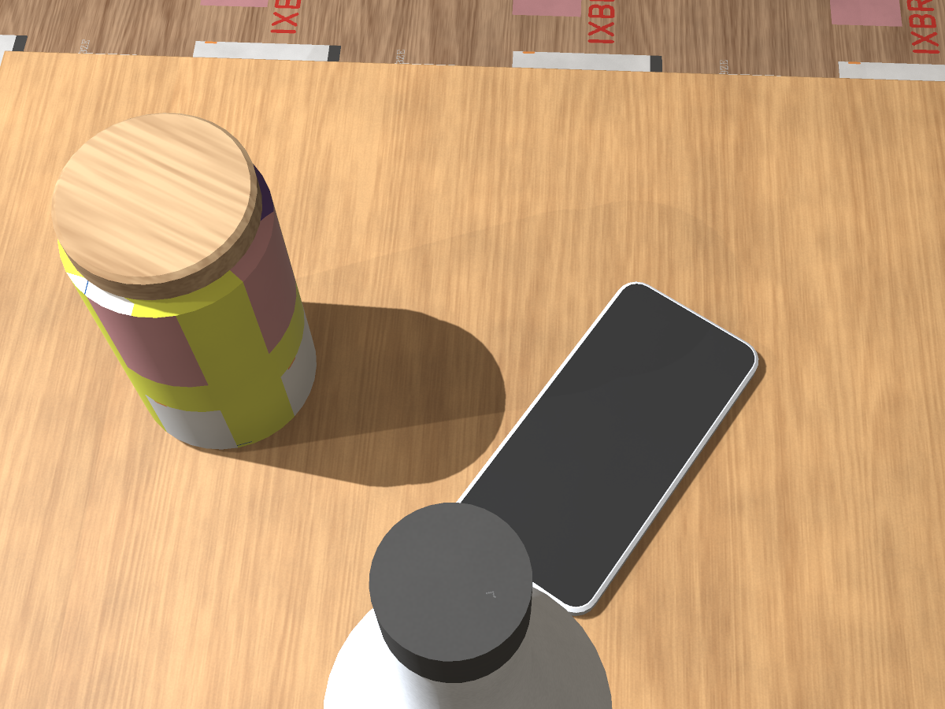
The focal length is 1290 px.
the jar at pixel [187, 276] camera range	45.0 cm
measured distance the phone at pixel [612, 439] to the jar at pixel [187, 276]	20.8 cm
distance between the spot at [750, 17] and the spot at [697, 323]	99.1 cm
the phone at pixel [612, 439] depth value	56.6 cm
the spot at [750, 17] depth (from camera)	148.3 cm
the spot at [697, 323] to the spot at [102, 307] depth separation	12.5 cm
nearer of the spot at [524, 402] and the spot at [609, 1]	the spot at [524, 402]
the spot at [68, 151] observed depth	65.3 cm
